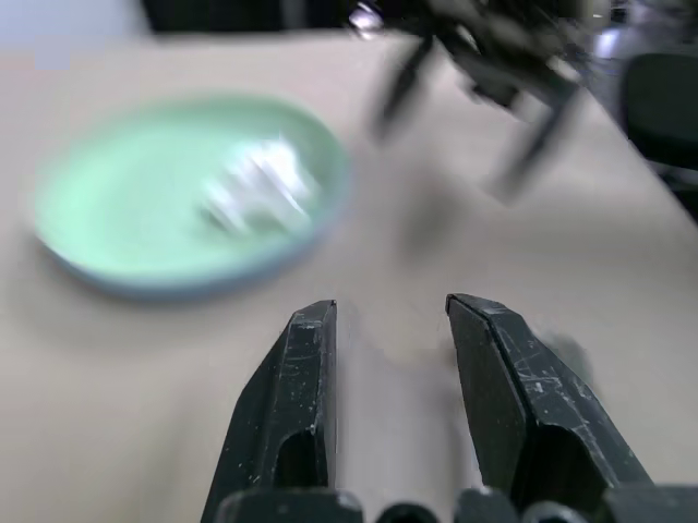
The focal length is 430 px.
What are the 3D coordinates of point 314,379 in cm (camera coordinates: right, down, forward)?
(-0.6, 1.8, 6.7)

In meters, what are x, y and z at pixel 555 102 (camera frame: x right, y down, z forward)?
(0.098, -0.077, 0.205)

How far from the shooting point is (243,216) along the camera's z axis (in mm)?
257

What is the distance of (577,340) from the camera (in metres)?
0.207

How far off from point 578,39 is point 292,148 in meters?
0.180

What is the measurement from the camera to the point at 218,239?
25.3cm

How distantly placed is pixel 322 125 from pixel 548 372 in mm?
263

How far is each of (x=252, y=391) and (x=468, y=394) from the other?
0.044 metres

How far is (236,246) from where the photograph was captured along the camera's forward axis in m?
0.248

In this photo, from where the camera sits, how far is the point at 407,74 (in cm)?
26.1

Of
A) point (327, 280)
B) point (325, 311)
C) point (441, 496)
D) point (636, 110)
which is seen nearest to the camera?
point (325, 311)

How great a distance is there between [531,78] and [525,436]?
20.1cm

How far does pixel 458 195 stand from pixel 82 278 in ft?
0.732

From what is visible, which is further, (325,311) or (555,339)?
(555,339)

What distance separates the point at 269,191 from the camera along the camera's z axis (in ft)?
0.861

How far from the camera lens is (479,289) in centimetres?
22.8

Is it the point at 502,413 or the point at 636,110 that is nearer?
the point at 502,413

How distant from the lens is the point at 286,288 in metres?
0.226

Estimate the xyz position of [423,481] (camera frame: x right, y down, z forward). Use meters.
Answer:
(0.028, 0.086, 0.168)

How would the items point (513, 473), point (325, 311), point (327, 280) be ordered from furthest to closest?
point (327, 280)
point (325, 311)
point (513, 473)

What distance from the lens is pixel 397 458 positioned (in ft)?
0.571

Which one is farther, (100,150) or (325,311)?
(100,150)

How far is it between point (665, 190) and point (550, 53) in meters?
0.151
